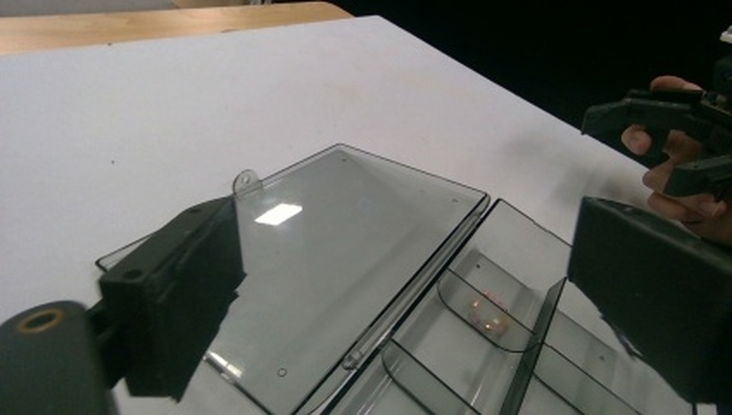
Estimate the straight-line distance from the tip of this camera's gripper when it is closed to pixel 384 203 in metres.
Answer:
0.162

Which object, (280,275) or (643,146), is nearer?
(280,275)

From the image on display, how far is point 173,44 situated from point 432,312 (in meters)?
0.329

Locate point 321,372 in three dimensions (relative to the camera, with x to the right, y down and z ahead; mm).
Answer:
(-20, 76, 174)

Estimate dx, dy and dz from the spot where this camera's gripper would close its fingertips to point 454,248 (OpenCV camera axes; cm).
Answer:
(3.6, 1.9, 8.0)

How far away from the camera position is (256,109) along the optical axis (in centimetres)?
30.9

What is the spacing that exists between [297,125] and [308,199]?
0.288ft

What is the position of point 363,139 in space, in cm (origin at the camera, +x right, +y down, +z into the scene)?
(-0.2, -6.0, 32.8)

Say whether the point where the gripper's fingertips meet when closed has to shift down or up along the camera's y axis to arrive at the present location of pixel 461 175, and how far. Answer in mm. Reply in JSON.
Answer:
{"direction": "up", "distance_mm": 31}

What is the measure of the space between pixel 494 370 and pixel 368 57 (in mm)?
383

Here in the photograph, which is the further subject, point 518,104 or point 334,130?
point 518,104

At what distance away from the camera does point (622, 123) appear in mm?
336

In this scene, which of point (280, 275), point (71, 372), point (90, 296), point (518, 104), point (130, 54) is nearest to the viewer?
point (71, 372)

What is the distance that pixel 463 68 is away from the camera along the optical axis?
54.7cm

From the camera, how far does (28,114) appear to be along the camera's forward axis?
0.231m

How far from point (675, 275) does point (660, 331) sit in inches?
0.44

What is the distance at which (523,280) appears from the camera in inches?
10.24

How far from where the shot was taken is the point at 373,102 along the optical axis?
1.248ft

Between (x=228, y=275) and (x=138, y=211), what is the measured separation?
0.495 feet

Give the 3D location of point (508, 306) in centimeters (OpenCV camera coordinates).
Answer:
(9.0, 6.3, 23.6)

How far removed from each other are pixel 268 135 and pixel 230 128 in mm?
28

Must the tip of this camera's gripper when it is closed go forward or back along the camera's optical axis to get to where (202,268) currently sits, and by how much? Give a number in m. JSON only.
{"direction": "back", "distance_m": 0.035}

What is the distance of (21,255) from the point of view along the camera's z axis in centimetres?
17.0

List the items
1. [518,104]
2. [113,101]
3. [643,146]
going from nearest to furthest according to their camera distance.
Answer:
[113,101] → [643,146] → [518,104]

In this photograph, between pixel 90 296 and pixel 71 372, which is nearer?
pixel 71 372

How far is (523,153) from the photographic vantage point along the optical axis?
1.328 feet

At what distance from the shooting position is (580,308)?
255 mm
